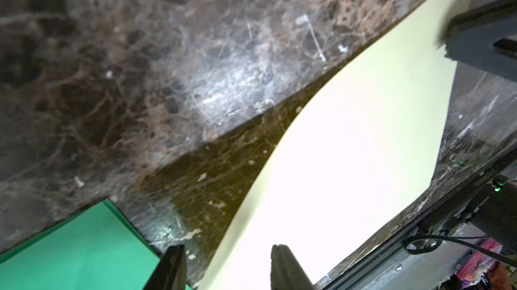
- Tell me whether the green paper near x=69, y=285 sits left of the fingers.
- yes
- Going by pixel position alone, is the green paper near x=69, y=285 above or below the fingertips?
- below
